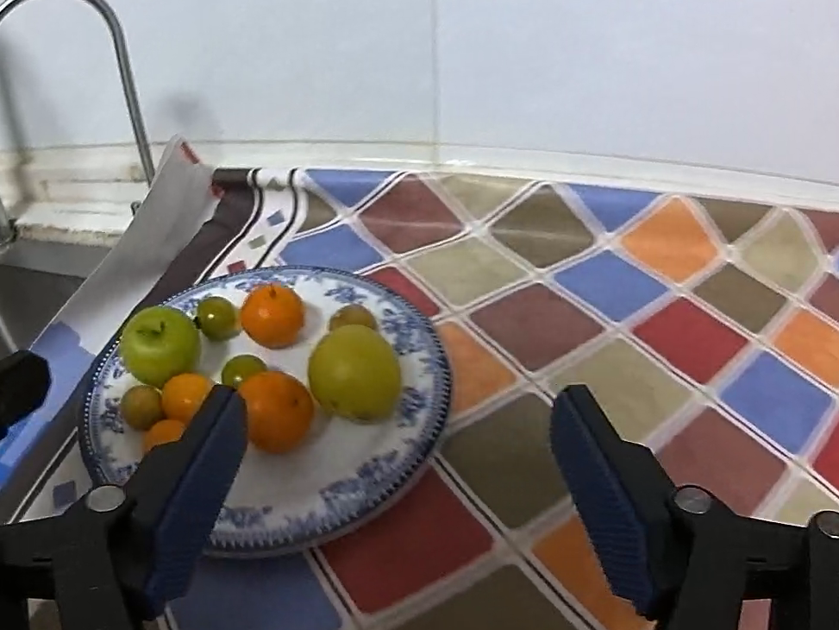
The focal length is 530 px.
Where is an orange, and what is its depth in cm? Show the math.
Position in the image: (278, 402)
Edge pixels: (270, 370), (287, 451)
Apparent size = √((287 - 270)² + (451 - 370)²) = 83 px
Actual size ≈ 4.1 cm
Depth = focal length · actual size / apparent size = 530 · 4.1 / 83 = 26.2 cm
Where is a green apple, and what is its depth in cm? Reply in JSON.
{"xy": [159, 344], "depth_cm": 27.4}
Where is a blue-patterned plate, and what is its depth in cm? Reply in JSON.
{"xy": [293, 500], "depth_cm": 22.8}
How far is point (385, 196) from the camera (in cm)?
44.0
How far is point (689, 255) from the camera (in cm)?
39.1
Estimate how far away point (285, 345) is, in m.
0.323
